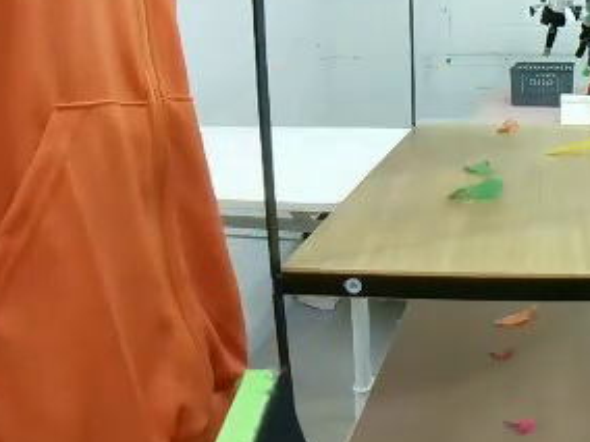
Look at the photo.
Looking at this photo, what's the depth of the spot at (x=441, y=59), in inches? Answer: 137.3
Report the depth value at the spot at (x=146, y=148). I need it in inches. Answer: 22.2
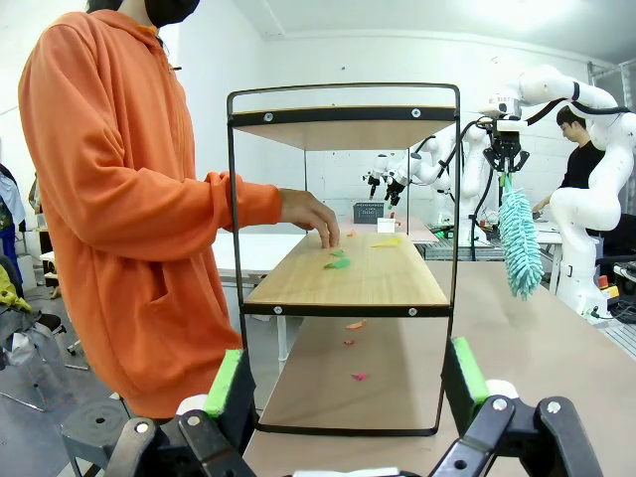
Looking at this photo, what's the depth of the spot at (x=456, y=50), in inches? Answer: 124.7
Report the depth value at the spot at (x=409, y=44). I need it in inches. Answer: 125.9
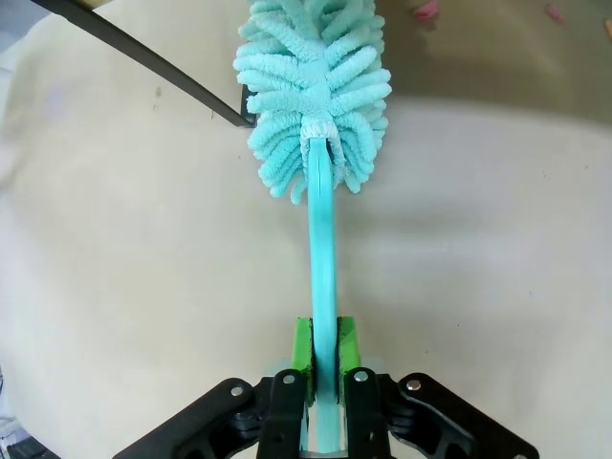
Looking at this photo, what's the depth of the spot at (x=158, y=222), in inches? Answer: 10.2
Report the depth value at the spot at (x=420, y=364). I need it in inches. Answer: 7.7
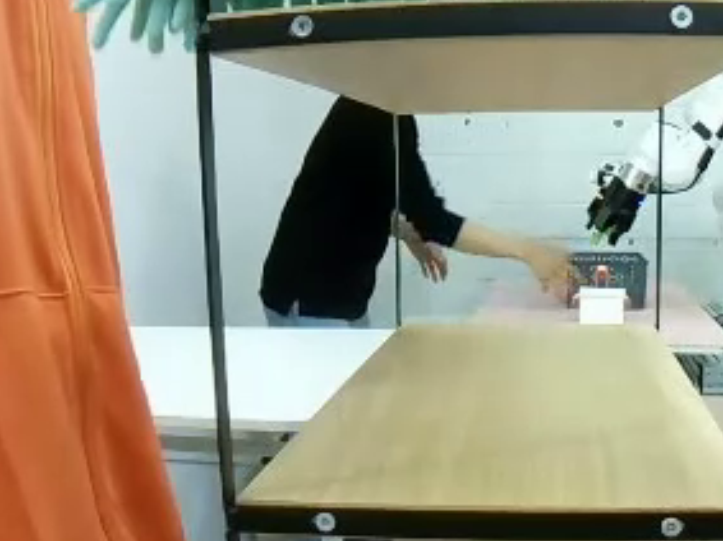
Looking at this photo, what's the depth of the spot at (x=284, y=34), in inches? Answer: 12.3
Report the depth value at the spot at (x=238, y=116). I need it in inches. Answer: 121.2
